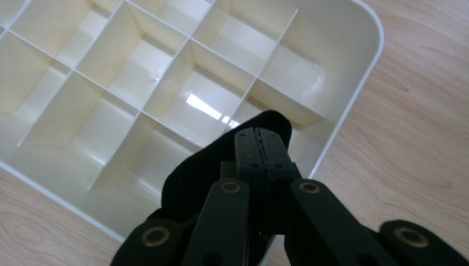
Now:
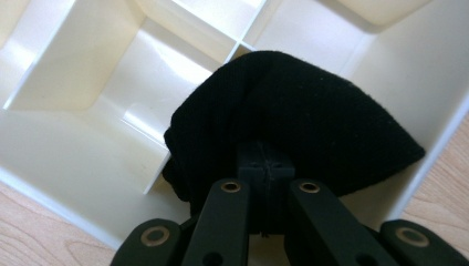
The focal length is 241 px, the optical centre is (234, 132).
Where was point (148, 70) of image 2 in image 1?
[159, 155]
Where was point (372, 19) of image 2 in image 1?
[295, 123]
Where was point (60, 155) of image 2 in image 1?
[117, 215]
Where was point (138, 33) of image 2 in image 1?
[153, 133]
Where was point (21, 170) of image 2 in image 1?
[108, 224]
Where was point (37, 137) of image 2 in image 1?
[105, 206]
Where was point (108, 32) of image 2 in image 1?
[138, 139]
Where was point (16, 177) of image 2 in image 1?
[108, 228]
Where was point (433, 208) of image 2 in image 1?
hidden
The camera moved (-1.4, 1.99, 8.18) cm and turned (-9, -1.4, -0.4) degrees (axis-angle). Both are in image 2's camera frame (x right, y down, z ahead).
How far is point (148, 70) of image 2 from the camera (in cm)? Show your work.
In image 1: (159, 155)
Lens distortion: small
With the camera's turn undone = (159, 155) rotated by (9, 1.4, 0.4) degrees = (166, 117)
Disparity in y = 117 - 70 = 47 px
Pixels from centre = 117 - 132 = -15 px
Depth = (focal length * move down - pixels from centre * move ahead) / disparity = (241 * 1.99 - (-15) * 8.18) / 47 = (479.59 - (-122.7)) / 47 = 602.29 / 47 = 12.8 cm
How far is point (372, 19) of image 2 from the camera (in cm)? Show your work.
In image 1: (295, 123)
Lens distortion: small
With the camera's turn undone = (295, 123) rotated by (9, 1.4, 0.4) degrees = (303, 85)
Disparity in x = 303 - 372 = -69 px
Pixels from centre = 303 - 234 = 69 px
Depth = (focal length * move right - pixels from centre * move ahead) / disparity = (241 * (-1.4) - 69 * 8.18) / (-69) = (-337.4 - 564.42) / (-69) = -901.82 / (-69) = 13.1 cm
